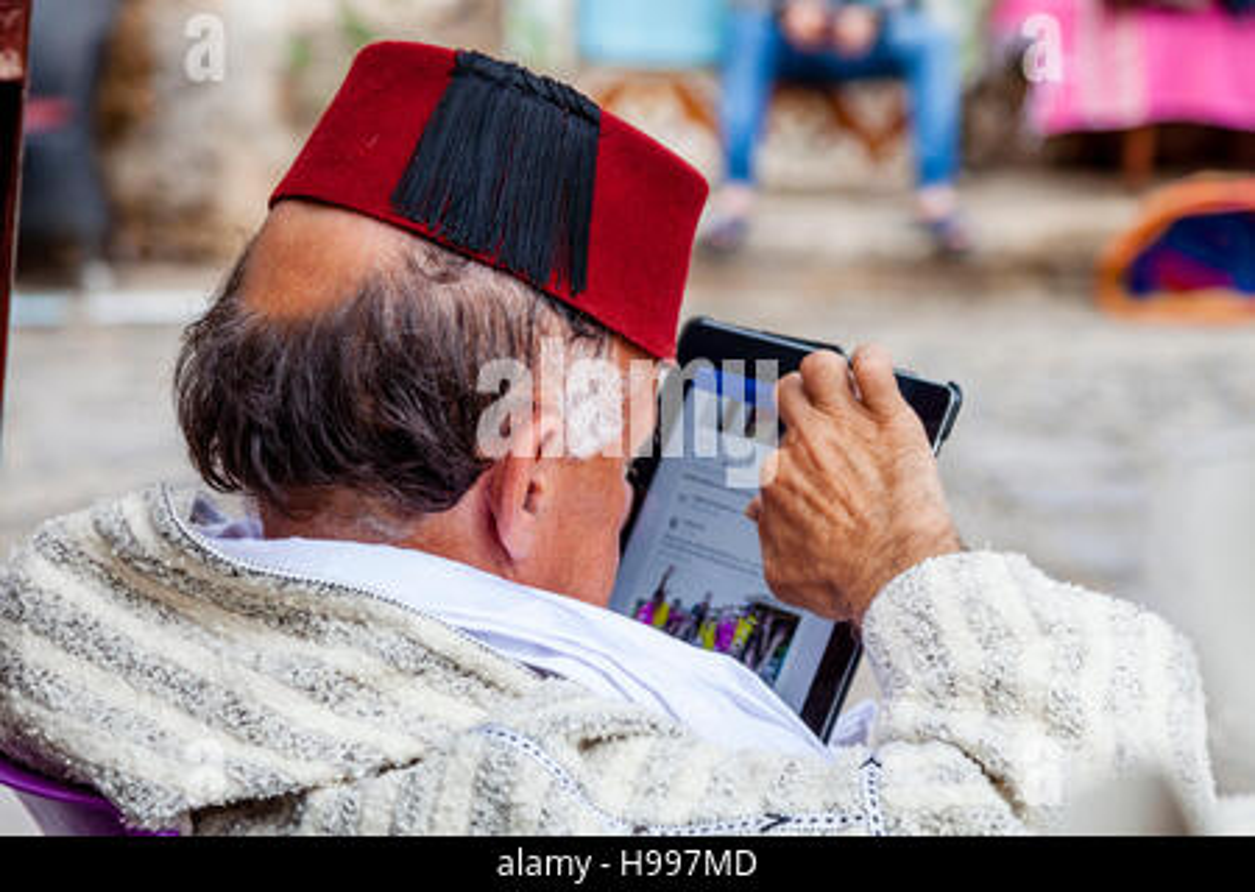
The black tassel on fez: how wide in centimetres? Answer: 8.8 centimeters.
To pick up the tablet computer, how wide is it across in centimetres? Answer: 15.9 centimeters.
